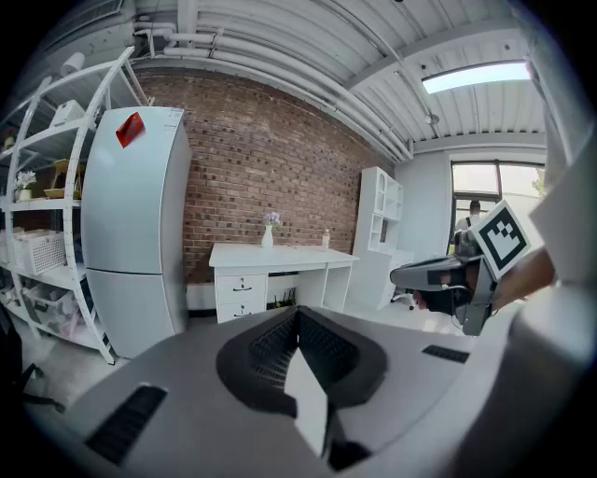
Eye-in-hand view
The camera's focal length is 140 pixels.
**Which is farther away in this picture, the drawers at pixel (242, 295) or the surface at (411, 193)?**
The surface at (411, 193)

**How far into the scene is the surface at (242, 309), counting from the camera in m? No need to be exact.**
Approximately 0.8 m

**Can you tell how far the surface at (362, 114) is from the camera in m? No need to be exact.**
Approximately 1.5 m

**Tell me how far into the scene the surface at (298, 299) sits, measured from the camera. (in m) No need to be exact.**
Approximately 1.5 m

**Is the surface at (402, 316) further away from the camera than the surface at (408, 161)? Yes or no?**
No

**Report the depth value at the surface at (415, 180). (in m) No need to be exact.**
Approximately 2.2 m

